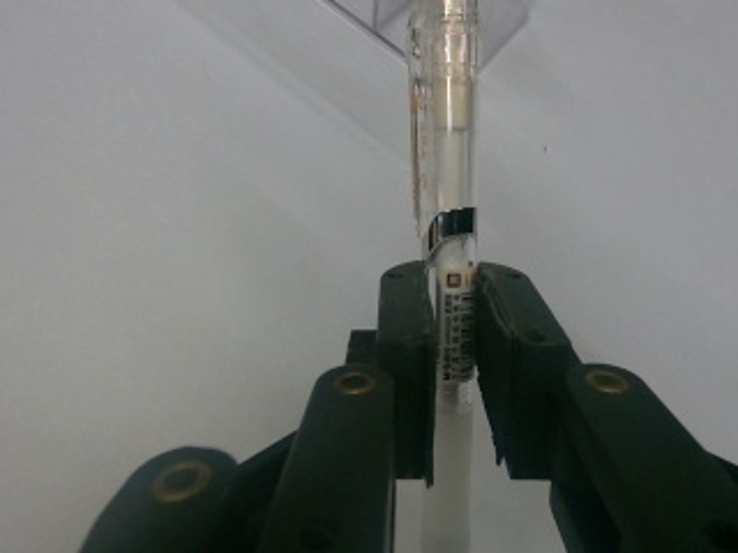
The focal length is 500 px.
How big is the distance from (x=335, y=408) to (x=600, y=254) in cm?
15.3

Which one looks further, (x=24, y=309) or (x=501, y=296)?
(x=24, y=309)

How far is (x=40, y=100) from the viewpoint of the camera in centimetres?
19.4

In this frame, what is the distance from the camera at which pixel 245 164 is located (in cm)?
19.0

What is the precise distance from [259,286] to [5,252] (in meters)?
0.086

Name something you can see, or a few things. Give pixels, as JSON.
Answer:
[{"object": "clear pen", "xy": [446, 173]}]

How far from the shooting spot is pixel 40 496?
6.20 inches

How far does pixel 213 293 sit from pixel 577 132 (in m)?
0.154

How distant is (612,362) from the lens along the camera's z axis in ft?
0.569

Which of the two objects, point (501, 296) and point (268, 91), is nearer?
point (501, 296)

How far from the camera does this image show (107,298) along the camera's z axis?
174 mm

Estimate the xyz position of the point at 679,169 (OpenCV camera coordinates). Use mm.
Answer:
(127, -44, 196)

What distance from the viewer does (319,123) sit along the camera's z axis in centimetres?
19.5

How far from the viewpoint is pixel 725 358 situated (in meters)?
0.175

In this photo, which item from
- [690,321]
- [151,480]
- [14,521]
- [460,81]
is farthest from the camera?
[690,321]

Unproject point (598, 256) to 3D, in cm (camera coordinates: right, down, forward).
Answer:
(8.7, -0.7, 18.4)

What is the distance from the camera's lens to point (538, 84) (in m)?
0.204

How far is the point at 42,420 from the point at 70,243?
5.9 centimetres
